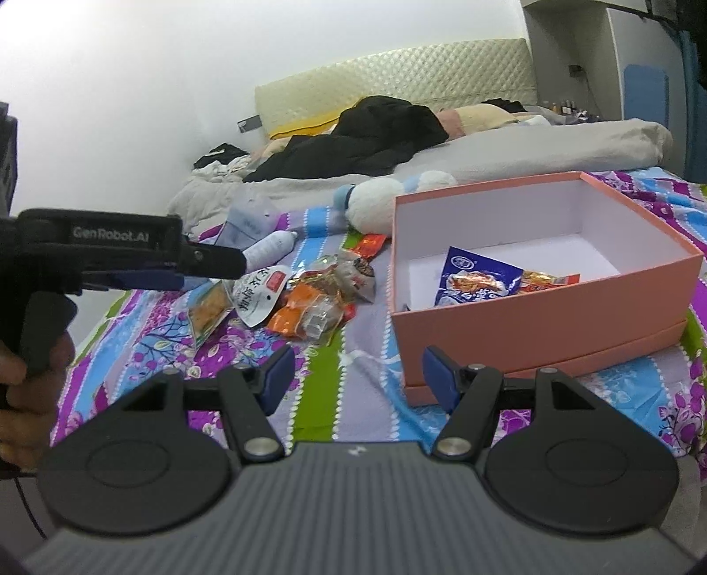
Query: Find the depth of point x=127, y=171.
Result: 1.303m.
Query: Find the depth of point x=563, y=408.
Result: 0.071m.
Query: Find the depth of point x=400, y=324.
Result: 0.257m.
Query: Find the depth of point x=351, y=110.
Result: 1.056m.
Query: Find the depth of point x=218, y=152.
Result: 1.940m.
